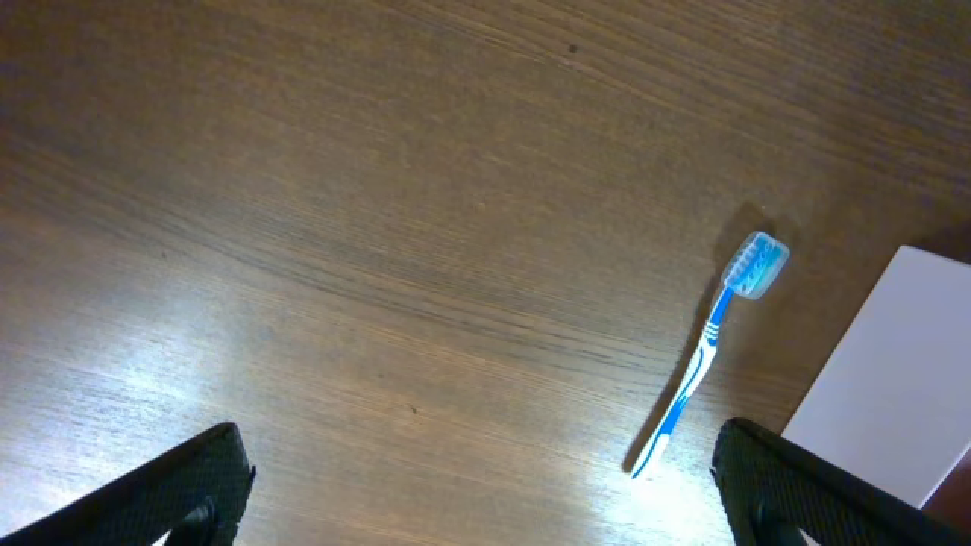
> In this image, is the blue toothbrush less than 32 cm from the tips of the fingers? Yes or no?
Yes.
